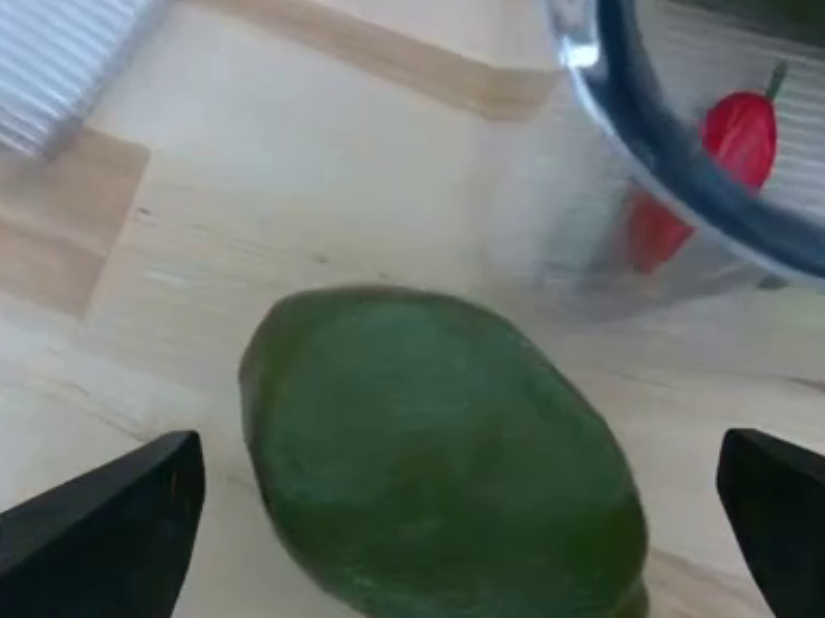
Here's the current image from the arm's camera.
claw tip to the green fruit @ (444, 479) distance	1 cm.
